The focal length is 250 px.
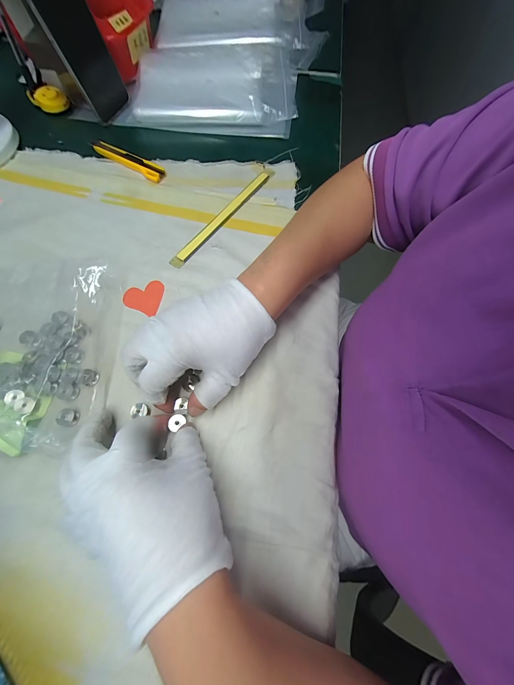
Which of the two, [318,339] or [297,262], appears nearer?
[297,262]

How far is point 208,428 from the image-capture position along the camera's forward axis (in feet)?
0.735

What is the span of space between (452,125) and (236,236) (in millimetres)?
211

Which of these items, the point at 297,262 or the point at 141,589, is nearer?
the point at 141,589

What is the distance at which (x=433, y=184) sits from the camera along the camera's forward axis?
7.89 inches

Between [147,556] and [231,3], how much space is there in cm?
82.0

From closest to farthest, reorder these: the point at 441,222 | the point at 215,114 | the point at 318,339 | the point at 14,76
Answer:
the point at 441,222
the point at 318,339
the point at 215,114
the point at 14,76

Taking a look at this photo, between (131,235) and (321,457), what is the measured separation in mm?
319

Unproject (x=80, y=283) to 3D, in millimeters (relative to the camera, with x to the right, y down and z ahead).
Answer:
(-167, -56, 239)

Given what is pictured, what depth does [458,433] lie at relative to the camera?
0.147 m

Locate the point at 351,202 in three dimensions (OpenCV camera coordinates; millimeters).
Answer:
(90, -133, 241)

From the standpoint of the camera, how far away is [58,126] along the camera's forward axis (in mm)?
383

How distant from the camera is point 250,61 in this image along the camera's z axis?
39.5 centimetres

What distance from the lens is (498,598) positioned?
0.385 ft

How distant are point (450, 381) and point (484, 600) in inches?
4.29

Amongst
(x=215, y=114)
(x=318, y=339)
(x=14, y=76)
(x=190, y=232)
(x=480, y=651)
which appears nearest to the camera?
(x=480, y=651)

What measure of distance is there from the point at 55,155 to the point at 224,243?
289 millimetres

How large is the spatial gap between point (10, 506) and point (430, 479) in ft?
1.004

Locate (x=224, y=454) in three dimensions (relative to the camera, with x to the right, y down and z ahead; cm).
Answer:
(-2.8, 9.6, 21.6)

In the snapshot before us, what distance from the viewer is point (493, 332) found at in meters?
0.152

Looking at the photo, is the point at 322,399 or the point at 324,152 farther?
the point at 324,152

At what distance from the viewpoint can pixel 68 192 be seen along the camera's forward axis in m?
0.327

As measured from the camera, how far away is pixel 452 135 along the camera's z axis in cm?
18.7
